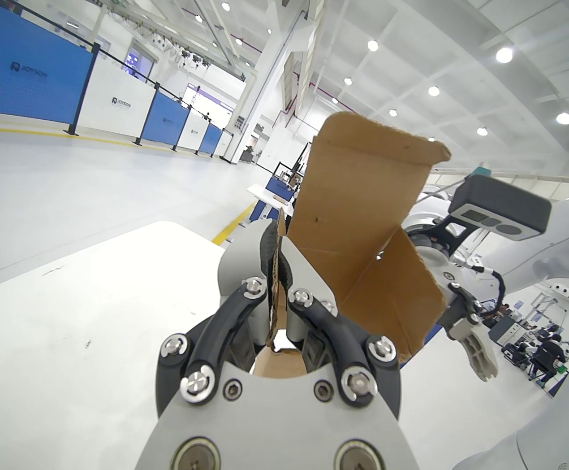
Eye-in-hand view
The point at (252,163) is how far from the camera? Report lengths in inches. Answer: Around 271.2 in.
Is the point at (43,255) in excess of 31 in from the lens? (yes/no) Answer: Yes.
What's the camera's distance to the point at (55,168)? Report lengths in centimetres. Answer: Around 175.6 cm.
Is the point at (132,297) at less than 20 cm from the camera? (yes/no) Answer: No.
